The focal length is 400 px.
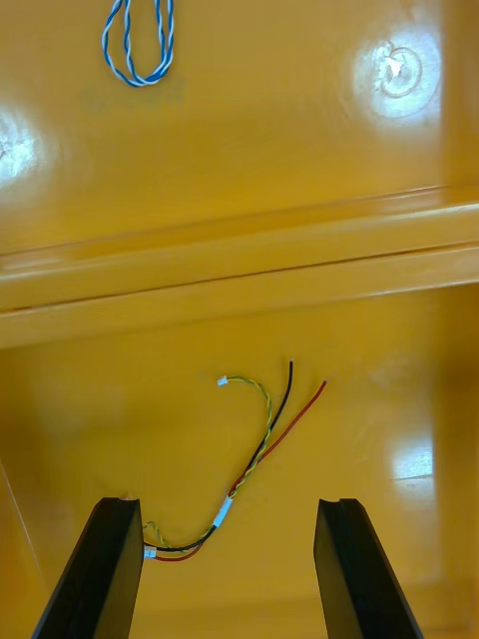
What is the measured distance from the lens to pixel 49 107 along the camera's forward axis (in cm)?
19.3

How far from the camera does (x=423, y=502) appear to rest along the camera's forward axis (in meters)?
0.26

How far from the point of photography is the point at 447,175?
201 millimetres

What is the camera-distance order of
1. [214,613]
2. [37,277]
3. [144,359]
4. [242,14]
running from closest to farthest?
[37,277] < [242,14] < [144,359] < [214,613]

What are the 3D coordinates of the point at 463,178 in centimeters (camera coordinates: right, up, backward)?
(12.0, 7.3, -20.1)

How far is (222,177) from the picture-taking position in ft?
0.66

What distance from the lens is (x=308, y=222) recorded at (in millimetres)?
160

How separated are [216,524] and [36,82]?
0.900ft

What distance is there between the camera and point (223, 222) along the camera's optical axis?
0.675 ft

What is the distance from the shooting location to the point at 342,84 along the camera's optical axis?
189 mm

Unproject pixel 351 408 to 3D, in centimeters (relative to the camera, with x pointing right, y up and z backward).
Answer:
(7.3, -5.4, -23.8)

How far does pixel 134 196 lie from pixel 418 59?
15.4 centimetres

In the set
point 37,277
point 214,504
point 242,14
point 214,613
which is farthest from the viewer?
point 214,613

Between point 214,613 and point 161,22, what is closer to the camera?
point 161,22

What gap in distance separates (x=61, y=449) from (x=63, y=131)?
0.606 feet

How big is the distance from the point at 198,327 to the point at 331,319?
0.08 m

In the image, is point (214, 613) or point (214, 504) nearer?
point (214, 504)

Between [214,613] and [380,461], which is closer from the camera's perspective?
[380,461]

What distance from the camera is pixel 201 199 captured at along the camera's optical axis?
205 mm

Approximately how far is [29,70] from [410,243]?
0.19 metres

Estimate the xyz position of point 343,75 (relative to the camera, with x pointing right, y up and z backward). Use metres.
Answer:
(0.054, 0.118, -0.188)

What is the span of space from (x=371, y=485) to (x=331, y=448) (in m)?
0.04

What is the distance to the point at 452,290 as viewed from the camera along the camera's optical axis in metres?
0.22
